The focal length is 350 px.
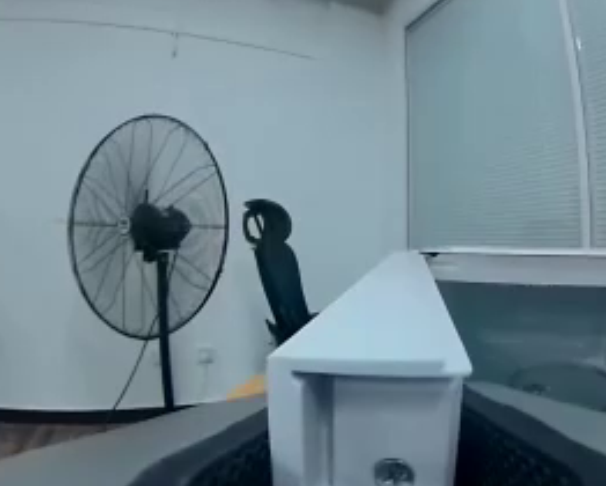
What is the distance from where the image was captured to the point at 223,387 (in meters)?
1.883

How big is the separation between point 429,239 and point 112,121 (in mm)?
1776

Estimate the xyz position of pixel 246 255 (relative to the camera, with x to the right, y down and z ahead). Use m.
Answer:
(-0.305, 0.069, 1.910)

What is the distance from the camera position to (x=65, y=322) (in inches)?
65.77

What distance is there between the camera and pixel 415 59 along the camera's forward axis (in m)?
1.845

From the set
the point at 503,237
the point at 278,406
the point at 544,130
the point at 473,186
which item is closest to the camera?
the point at 278,406

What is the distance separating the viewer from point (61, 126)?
1.653 meters

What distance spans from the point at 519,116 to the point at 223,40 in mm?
1666

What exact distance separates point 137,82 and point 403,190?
1597 millimetres

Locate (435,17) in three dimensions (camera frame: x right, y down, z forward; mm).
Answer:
(711, -1287, 1648)

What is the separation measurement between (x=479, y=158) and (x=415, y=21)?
3.598 ft

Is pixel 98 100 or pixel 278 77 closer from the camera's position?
pixel 98 100

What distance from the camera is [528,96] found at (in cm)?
112.5

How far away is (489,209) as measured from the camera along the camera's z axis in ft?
4.436

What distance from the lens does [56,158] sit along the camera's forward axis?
1.651m

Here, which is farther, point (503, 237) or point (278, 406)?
point (503, 237)

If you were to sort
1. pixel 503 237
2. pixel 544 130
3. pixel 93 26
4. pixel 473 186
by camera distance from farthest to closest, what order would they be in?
pixel 93 26 > pixel 473 186 > pixel 503 237 > pixel 544 130

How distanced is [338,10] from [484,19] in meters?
1.118

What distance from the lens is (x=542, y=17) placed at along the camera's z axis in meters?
1.013

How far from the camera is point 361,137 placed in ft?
6.825

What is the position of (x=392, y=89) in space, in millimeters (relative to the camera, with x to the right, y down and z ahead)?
(544, -986, 2049)

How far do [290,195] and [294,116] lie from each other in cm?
47.0
